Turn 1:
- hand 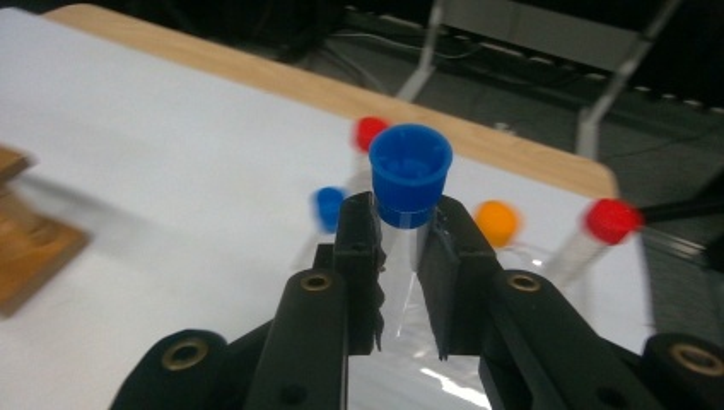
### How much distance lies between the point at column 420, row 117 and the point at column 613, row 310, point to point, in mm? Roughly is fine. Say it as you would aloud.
Two hundred eighty-eight millimetres

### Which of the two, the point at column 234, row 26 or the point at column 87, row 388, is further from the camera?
The point at column 234, row 26

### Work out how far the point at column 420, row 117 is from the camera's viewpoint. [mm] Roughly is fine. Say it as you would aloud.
Four hundred sixty-three millimetres

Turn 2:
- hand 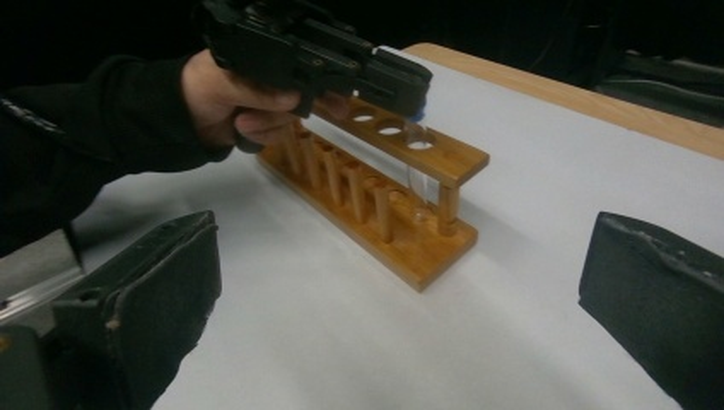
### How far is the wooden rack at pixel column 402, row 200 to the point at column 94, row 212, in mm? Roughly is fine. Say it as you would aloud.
Three hundred fourteen millimetres

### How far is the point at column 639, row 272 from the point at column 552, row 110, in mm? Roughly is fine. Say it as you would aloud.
Four hundred twelve millimetres

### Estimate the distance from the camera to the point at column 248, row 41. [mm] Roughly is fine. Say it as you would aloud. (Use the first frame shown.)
One thousand five hundred thirty-four millimetres

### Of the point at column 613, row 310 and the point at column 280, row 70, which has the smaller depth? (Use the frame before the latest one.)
The point at column 613, row 310

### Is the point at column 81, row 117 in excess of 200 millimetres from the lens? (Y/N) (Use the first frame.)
Y

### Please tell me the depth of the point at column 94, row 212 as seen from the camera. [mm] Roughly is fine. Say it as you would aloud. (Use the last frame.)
Three hundred seventy-eight millimetres

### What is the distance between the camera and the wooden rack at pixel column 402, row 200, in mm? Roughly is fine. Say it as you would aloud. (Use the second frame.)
Three hundred nineteen millimetres

